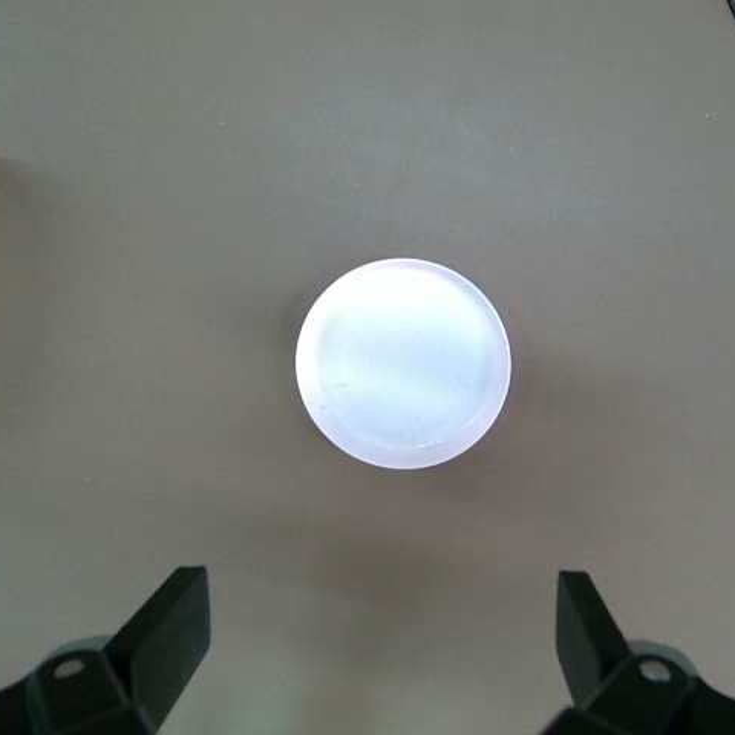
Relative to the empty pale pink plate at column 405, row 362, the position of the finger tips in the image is lower.
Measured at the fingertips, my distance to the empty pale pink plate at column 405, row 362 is 37 centimetres.
